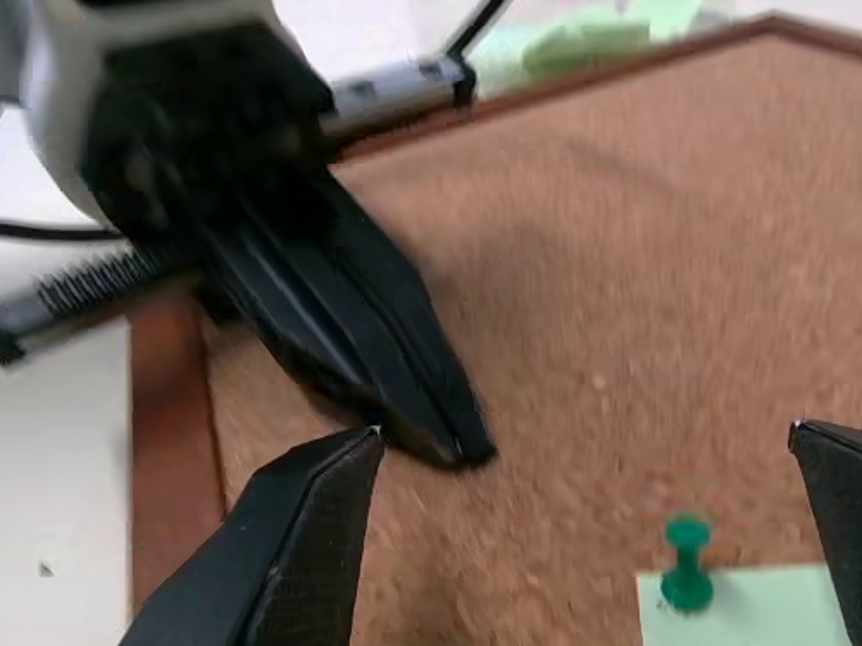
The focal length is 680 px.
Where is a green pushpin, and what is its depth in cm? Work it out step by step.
Location: (688, 590)
Edges: (687, 514), (687, 612)
Span in the image = 612 - 514 = 98 px
True span ≈ 1.6 cm
Distance = focal length · true span / span in the image = 680 · 1.6 / 98 = 11.1 cm
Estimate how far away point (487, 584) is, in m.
0.113
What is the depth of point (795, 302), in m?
0.156
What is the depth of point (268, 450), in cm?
14.3
